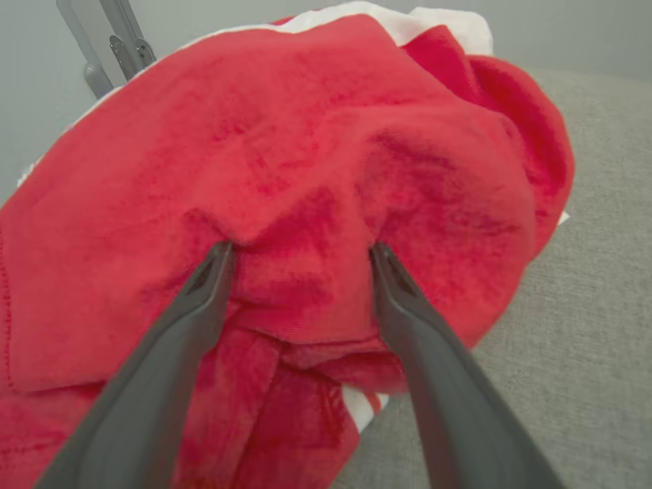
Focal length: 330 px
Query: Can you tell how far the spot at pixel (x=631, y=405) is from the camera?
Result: 12.2 centimeters
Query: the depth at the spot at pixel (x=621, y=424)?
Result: 11.9 centimeters
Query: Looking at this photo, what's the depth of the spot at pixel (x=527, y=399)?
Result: 12.4 centimeters
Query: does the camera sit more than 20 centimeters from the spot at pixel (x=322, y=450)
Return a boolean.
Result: false
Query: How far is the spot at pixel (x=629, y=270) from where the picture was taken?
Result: 15.2 centimeters
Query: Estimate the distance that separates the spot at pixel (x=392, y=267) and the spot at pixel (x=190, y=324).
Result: 5.8 centimeters
